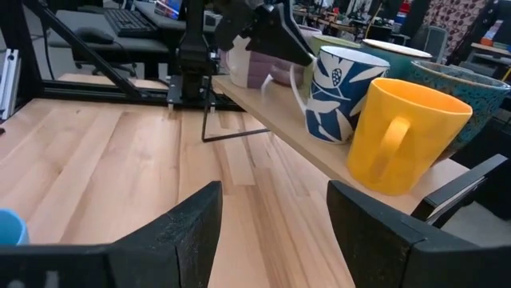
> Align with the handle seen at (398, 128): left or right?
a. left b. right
b. right
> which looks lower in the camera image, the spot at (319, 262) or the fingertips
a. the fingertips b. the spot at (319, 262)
b. the spot at (319, 262)
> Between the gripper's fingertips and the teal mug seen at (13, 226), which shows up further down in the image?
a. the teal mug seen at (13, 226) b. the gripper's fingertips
a. the teal mug seen at (13, 226)
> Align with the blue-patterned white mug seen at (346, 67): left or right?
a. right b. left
a. right
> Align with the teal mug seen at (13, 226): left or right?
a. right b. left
b. left
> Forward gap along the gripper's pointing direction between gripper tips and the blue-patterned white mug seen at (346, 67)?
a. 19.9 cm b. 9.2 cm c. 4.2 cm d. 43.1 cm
a. 19.9 cm
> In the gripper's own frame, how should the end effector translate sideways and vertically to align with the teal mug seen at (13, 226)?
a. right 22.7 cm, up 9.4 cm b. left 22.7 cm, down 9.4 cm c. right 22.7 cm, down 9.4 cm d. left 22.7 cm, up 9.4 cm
b. left 22.7 cm, down 9.4 cm
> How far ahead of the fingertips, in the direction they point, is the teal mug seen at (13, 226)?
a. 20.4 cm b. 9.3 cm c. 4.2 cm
b. 9.3 cm
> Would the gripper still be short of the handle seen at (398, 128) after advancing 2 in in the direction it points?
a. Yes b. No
a. Yes
